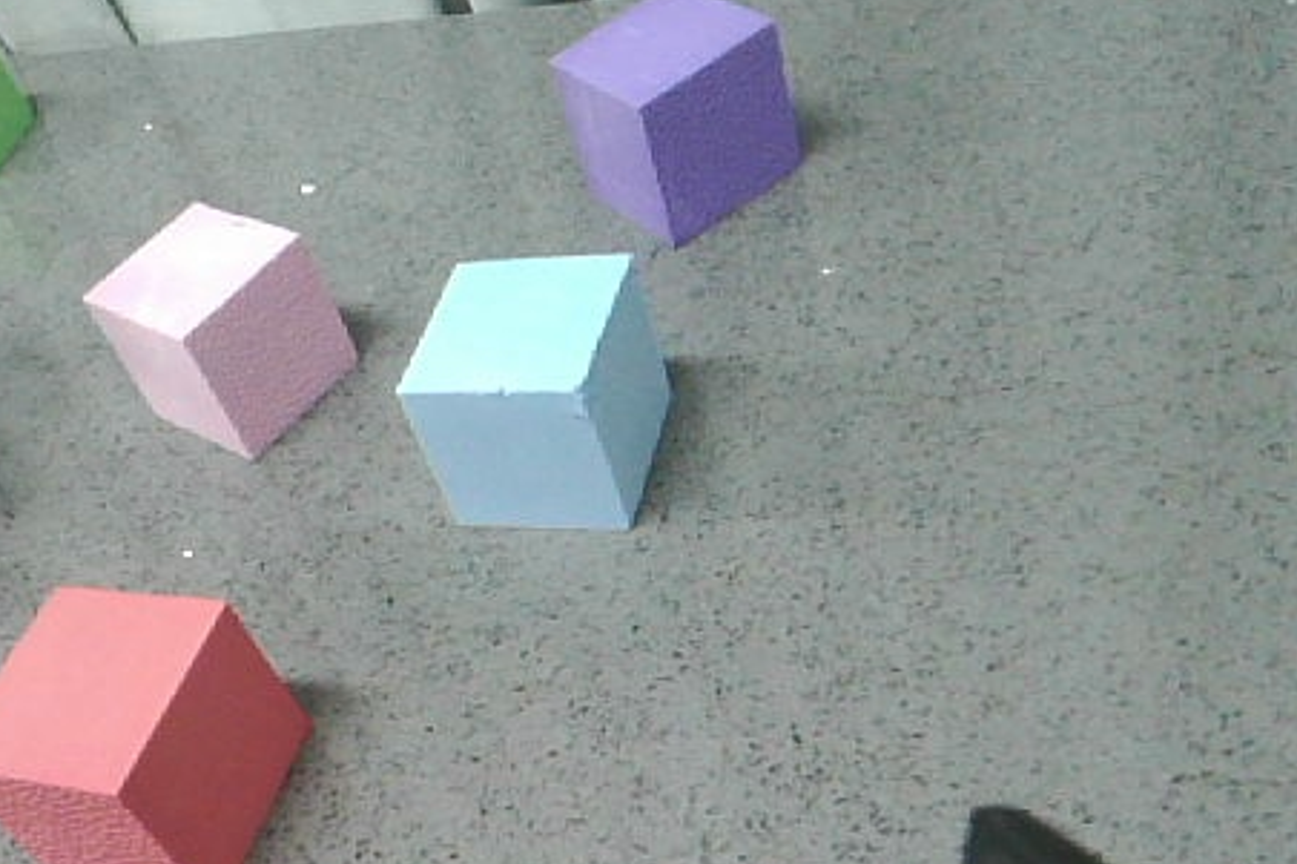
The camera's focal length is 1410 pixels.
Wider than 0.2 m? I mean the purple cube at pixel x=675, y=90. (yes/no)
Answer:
no
